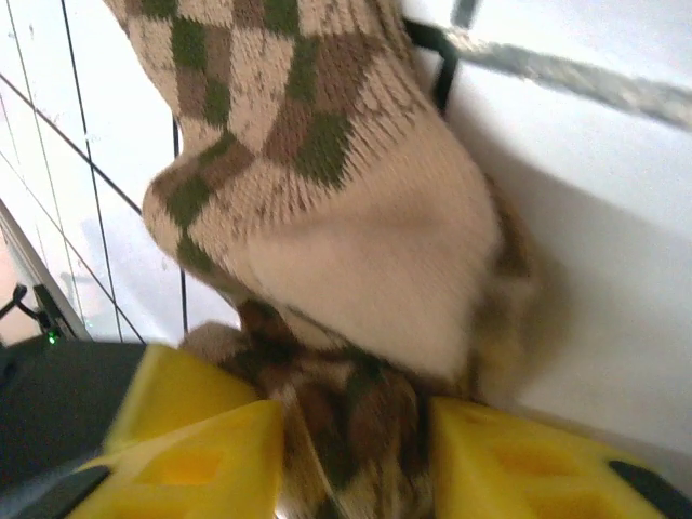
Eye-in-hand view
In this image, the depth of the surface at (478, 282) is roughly 7 centimeters.
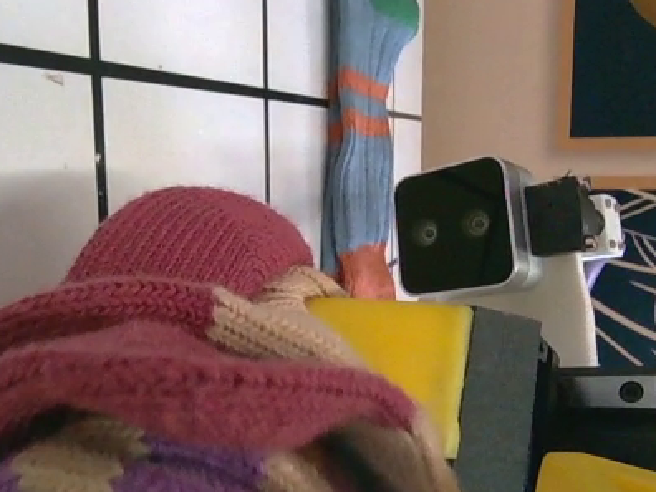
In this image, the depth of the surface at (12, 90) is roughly 13 centimeters.
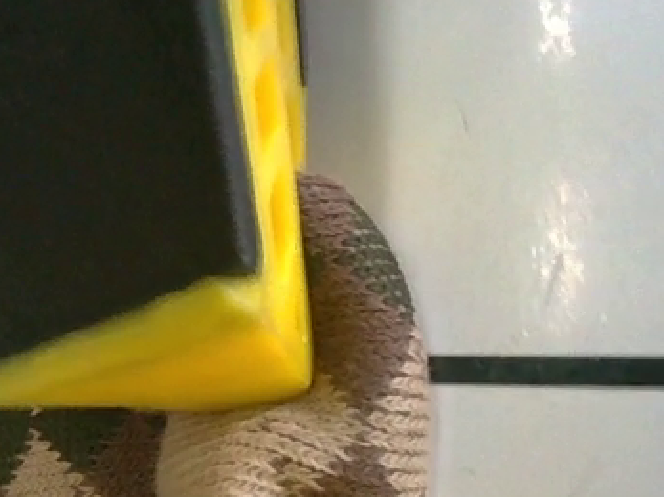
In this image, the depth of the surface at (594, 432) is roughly 10 centimeters.
